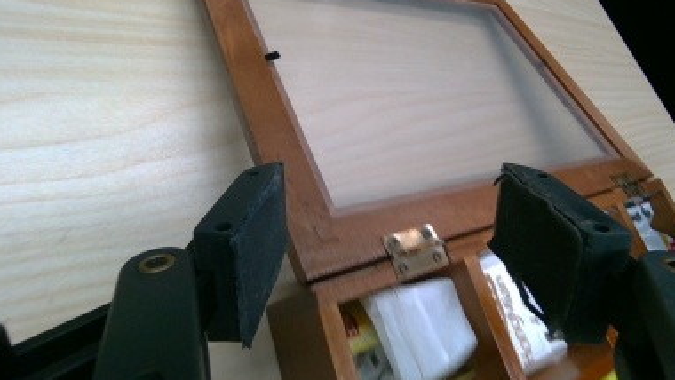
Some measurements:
Question: If the camera moved only as far as the lid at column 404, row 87 is away, would it still fall short of the brass hinge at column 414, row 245?
Answer: no

Question: Is the sign of range_to(the lid) minus range_to(the brass hinge) positive or negative?
Answer: positive

Question: With y measured upward from the image's bottom edge, which of the brass hinge or the lid comes first when sorting by y ascending?
Answer: the brass hinge

Question: If objects were handed over in order from the top of the image to the bottom, which of the lid or the brass hinge would be handed over first?
Answer: the lid

